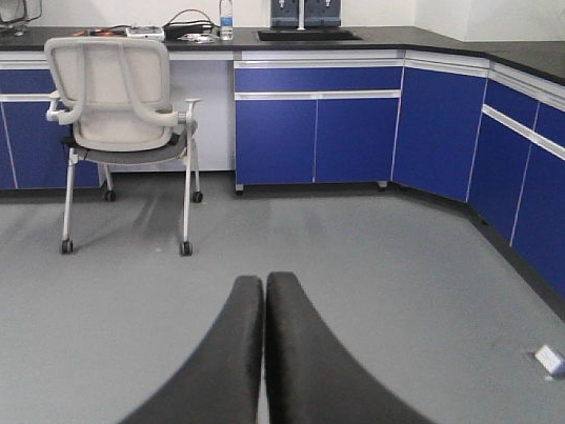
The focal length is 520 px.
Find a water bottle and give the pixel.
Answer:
(226, 14)

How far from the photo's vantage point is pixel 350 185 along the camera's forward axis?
108.78 inches

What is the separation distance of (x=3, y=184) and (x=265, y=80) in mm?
1289

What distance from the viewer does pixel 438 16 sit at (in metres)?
2.63

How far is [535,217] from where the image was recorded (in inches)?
73.63

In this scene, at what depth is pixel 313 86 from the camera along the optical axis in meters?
2.36

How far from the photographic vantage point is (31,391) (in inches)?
53.56

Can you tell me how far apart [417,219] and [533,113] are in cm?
73.6

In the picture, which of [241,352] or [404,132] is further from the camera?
[404,132]

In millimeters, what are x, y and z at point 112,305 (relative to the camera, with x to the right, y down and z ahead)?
(-579, 317, 1774)

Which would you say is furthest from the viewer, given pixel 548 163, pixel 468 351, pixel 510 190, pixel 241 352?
pixel 510 190

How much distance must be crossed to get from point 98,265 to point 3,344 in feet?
1.69

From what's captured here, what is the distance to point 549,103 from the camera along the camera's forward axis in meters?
1.73

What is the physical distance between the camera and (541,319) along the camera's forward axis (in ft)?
5.79

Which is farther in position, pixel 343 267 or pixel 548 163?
pixel 343 267

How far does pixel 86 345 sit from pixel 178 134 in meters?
0.89

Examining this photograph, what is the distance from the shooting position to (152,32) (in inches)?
88.84

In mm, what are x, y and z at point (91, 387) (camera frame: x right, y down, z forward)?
(-501, 458, 1381)
